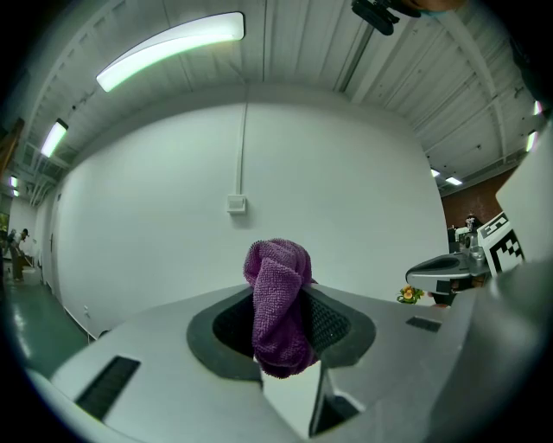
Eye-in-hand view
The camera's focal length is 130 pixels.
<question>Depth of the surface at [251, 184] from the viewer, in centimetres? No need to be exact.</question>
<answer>About 66 centimetres.</answer>
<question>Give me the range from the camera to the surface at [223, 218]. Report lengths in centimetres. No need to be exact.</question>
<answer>About 62 centimetres.</answer>
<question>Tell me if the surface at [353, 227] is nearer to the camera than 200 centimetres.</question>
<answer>Yes.</answer>
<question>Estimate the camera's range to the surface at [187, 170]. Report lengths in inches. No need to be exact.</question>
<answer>About 25 inches.</answer>
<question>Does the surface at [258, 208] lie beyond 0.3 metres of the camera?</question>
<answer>Yes.</answer>
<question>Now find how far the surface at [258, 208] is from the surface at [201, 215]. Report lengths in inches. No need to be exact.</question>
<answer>About 12 inches.</answer>
